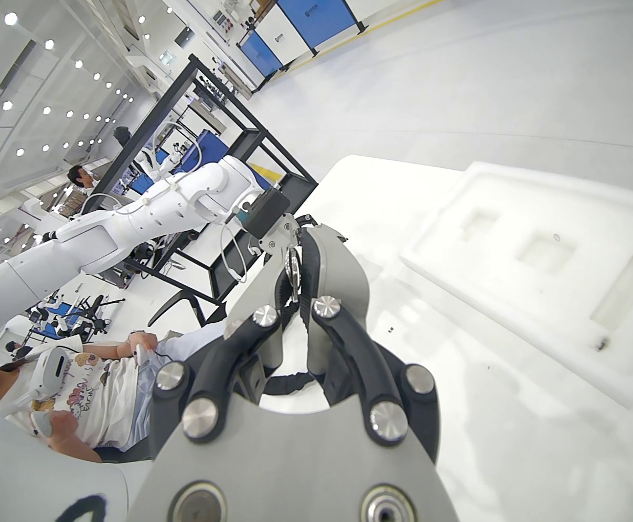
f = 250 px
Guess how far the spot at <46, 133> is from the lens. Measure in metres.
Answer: 3.98 m.
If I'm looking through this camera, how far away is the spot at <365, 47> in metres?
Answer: 2.58 m.
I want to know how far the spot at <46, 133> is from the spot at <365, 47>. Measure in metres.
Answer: 5.81 m.
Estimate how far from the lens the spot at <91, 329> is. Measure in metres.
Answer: 3.31 m.
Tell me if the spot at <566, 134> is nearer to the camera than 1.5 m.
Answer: Yes.
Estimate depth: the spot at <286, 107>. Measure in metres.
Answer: 3.33 m.
